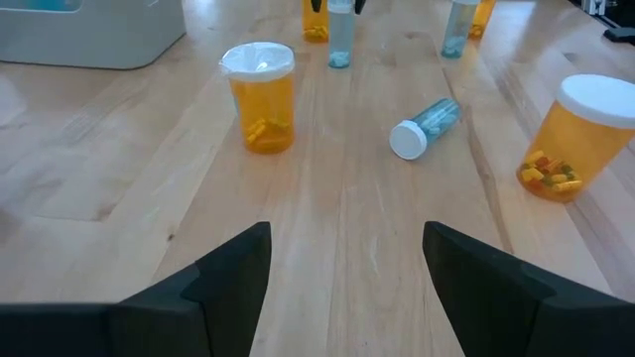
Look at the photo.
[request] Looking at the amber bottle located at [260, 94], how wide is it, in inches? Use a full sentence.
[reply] Side to side, the width of the amber bottle located at [260, 94] is about 1.5 inches.
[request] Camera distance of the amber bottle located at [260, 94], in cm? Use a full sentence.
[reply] The amber bottle located at [260, 94] sits 19.9 centimeters from the camera.
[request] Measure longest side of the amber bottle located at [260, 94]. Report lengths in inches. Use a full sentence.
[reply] In the real world, the longest dimension of the amber bottle located at [260, 94] is about 2.9 inches.
